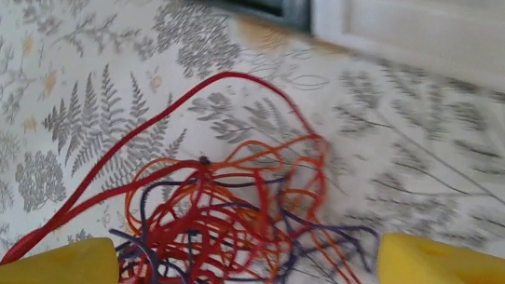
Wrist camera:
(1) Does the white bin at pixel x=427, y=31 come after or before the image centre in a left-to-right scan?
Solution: after
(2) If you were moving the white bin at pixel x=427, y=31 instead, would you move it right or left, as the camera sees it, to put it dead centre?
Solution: left
